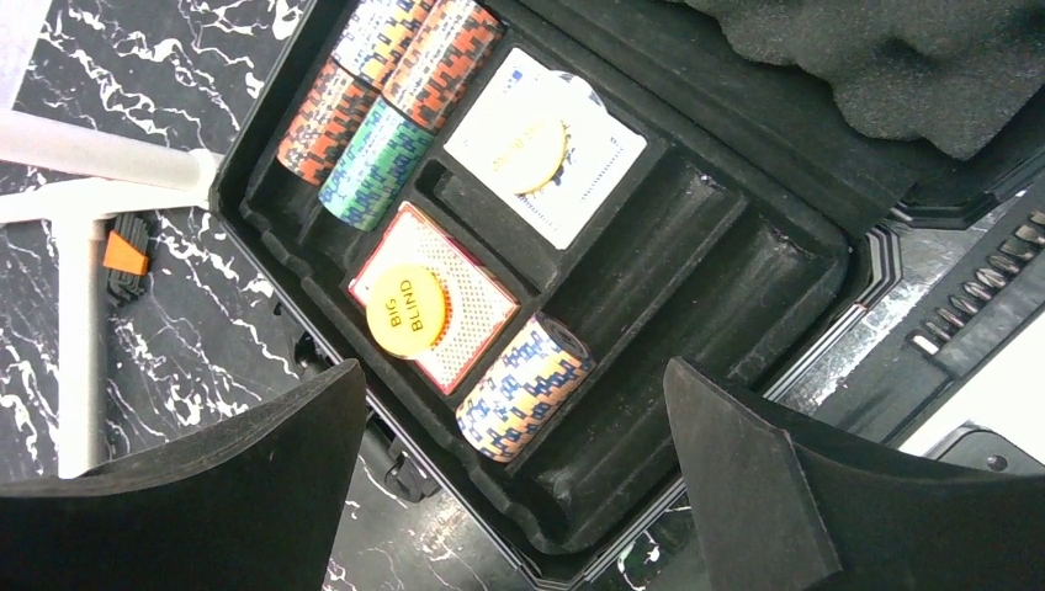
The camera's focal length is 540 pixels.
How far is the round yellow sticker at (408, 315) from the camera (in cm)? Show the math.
True size ≈ 4.8 cm
Opposite edges: (388, 270), (425, 350)
Size in pixels = sqrt((425 - 388)^2 + (350 - 270)^2) = 88 px
Distance = focal length * true size / size in pixels = 540 * 4.8 / 88 = 29.5 cm
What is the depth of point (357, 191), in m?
0.29
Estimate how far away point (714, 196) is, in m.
0.25
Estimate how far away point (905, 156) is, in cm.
18.3
